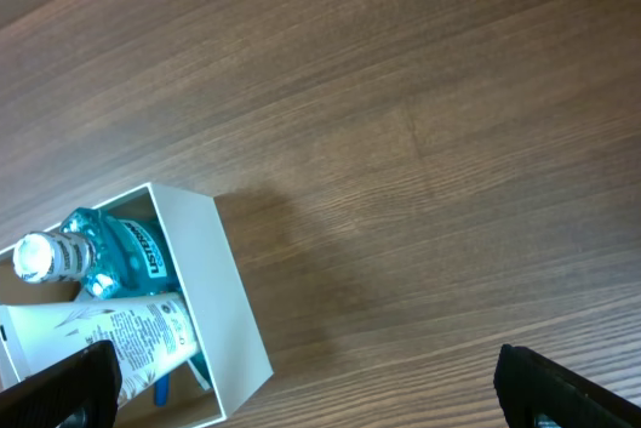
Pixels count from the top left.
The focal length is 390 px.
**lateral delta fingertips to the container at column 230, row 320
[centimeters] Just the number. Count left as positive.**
7.5

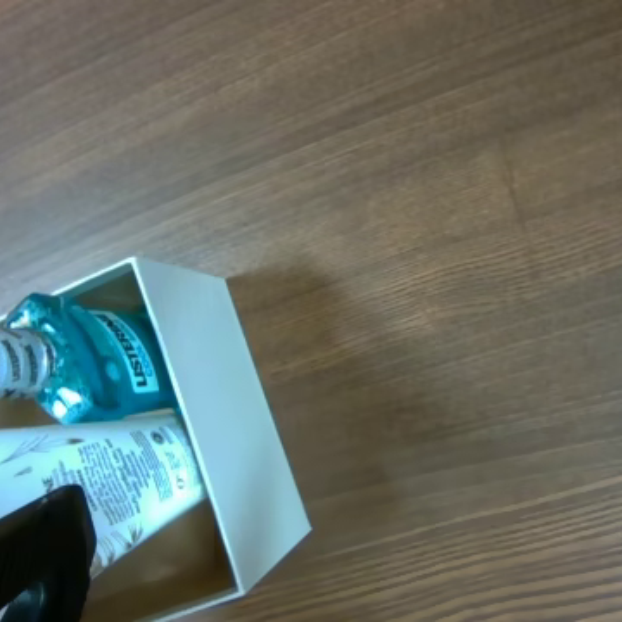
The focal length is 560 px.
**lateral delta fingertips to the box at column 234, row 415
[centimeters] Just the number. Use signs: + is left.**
8.5

